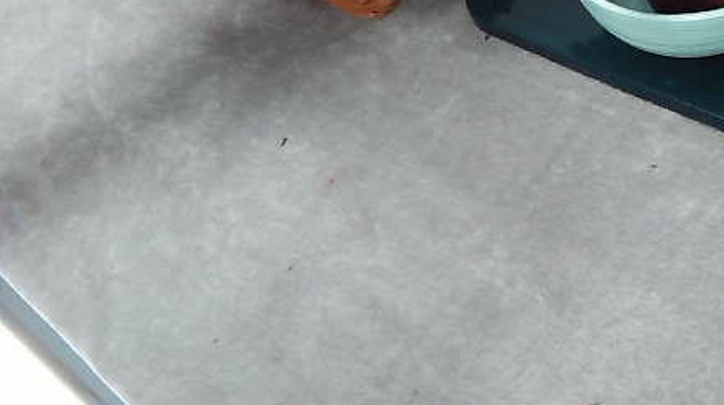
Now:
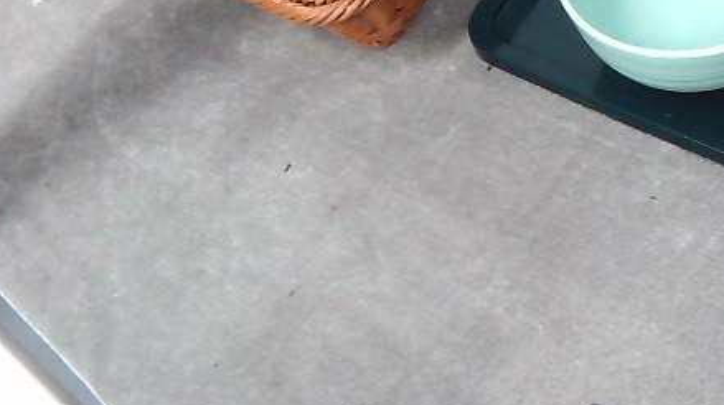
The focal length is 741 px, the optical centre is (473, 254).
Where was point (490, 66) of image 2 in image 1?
[488, 36]
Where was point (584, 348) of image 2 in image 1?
[585, 318]
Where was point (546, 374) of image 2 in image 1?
[547, 345]
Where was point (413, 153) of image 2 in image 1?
[410, 125]
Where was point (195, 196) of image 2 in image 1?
[191, 172]
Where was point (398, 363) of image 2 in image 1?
[397, 336]
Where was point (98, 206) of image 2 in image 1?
[94, 183]
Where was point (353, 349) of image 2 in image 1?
[353, 323]
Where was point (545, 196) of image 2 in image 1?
[544, 167]
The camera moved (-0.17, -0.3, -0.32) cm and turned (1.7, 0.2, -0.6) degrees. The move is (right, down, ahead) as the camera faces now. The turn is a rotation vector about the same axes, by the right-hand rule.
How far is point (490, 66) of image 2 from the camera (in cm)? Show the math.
In image 1: (488, 36)
Lens distortion: small
Without the rotation = (488, 36) rotated by (-1.7, -0.2, 0.6) degrees = (487, 60)
Shift in y = 60 - 66 = -6 px, too small to triangulate
Depth ≈ 39.4 cm
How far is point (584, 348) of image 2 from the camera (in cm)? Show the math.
In image 1: (585, 318)
Lens distortion: small
Without the rotation = (585, 318) rotated by (-1.7, -0.2, 0.6) degrees = (582, 341)
Shift in y = 341 - 348 = -7 px, too small to triangulate
Depth ≈ 31.2 cm
